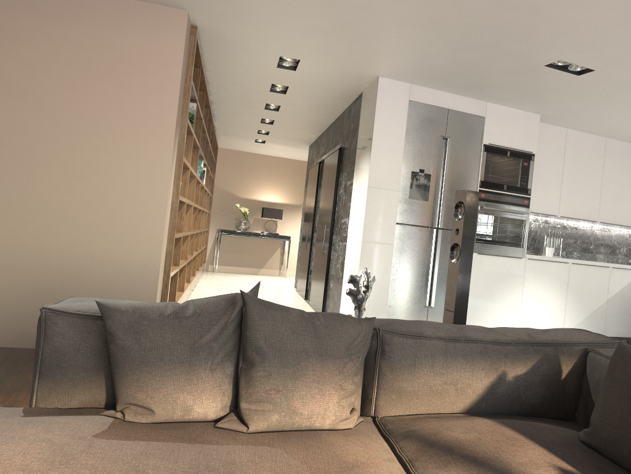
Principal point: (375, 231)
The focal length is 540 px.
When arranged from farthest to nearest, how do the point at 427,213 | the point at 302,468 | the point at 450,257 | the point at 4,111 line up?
the point at 427,213 → the point at 4,111 → the point at 450,257 → the point at 302,468

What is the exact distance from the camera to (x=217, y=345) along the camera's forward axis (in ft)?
5.18

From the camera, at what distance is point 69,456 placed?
124 centimetres

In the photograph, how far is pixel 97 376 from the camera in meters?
1.63

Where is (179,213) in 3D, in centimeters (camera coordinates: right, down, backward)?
(-184, -17, -511)

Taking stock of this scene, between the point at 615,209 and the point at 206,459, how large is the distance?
250 inches

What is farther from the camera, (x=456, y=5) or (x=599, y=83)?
(x=599, y=83)

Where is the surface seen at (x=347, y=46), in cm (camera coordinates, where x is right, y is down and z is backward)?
(-22, -148, -434)

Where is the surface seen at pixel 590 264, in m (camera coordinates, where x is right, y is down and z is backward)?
(2.44, 0.37, -6.15)

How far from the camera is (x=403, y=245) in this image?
17.1 ft

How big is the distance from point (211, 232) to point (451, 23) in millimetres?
8316

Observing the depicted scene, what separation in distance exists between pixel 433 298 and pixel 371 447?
384 cm

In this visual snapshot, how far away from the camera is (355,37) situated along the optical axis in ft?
13.5

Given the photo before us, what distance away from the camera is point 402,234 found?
5.19 meters

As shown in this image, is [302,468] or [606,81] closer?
[302,468]

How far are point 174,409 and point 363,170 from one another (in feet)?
12.9

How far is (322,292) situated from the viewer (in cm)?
648

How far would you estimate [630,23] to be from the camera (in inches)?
134

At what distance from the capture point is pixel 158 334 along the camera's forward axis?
155cm

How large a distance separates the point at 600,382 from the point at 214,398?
51.9 inches

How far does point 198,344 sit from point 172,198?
9.48 feet

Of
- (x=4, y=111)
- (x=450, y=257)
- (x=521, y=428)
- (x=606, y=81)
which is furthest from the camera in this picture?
(x=606, y=81)

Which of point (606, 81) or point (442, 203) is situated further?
point (442, 203)
